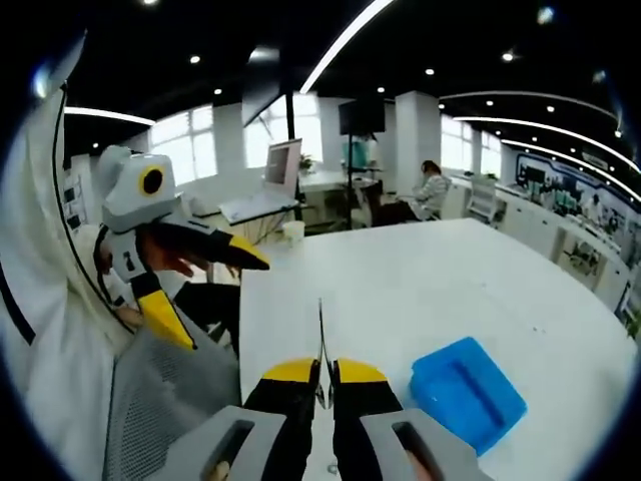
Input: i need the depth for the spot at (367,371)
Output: roughly 8.4 centimetres
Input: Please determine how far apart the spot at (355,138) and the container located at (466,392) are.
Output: roughly 208.6 centimetres
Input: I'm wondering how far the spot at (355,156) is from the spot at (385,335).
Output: roughly 169.3 centimetres
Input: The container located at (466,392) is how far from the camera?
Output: roughly 21.3 centimetres
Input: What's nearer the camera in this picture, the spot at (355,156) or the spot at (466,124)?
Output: the spot at (355,156)
